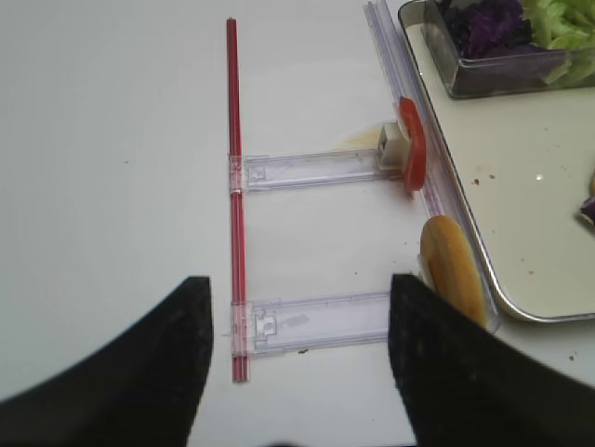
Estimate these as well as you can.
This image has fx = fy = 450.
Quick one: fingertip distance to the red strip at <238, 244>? 0.255m.
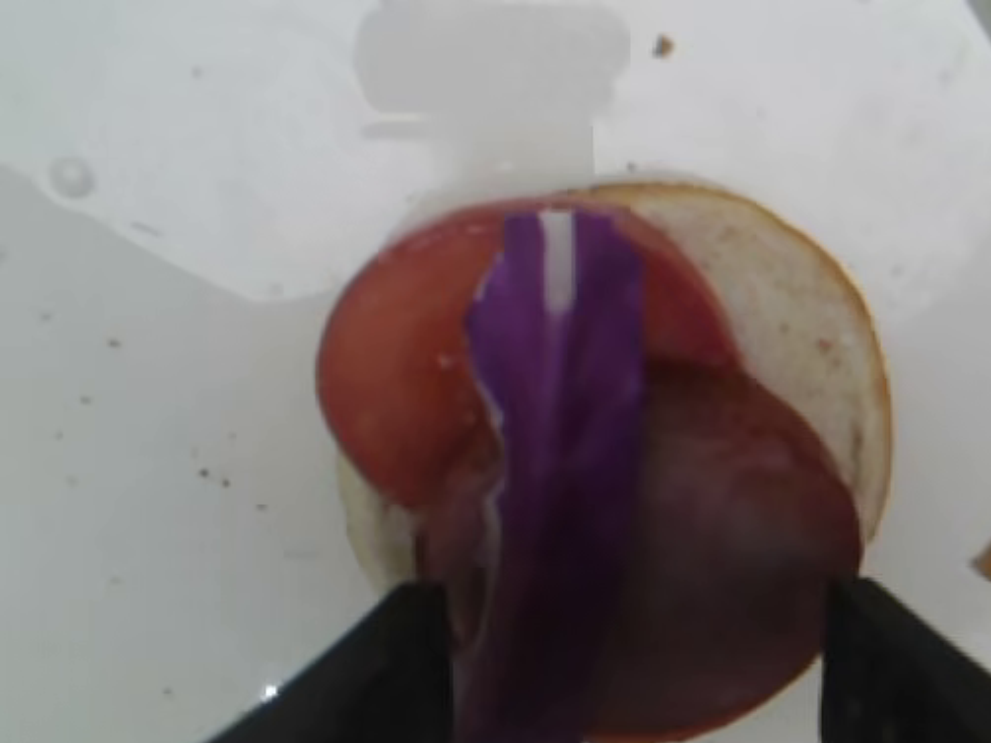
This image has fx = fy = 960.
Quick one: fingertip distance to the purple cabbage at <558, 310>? 0.044m.
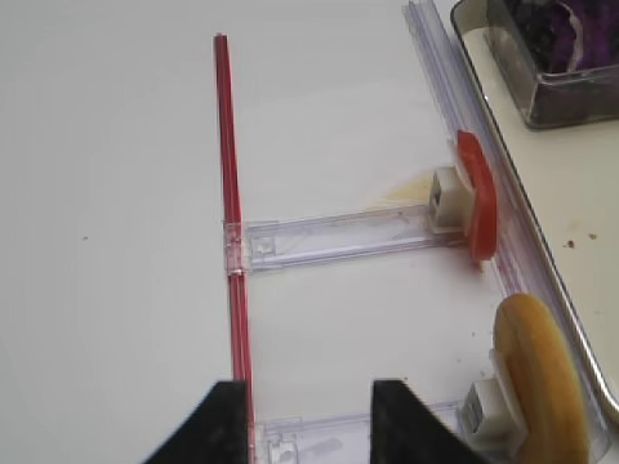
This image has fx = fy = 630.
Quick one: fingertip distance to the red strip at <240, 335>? 0.257m.
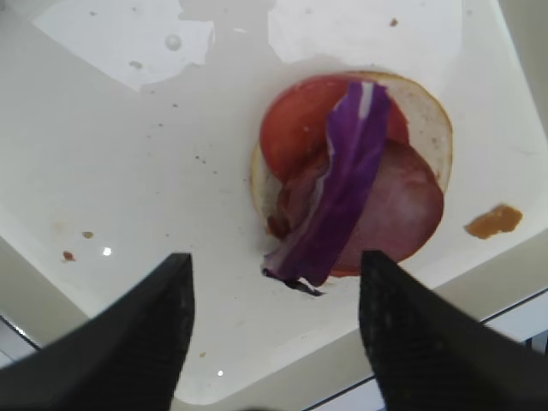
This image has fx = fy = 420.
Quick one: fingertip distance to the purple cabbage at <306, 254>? 0.046m.
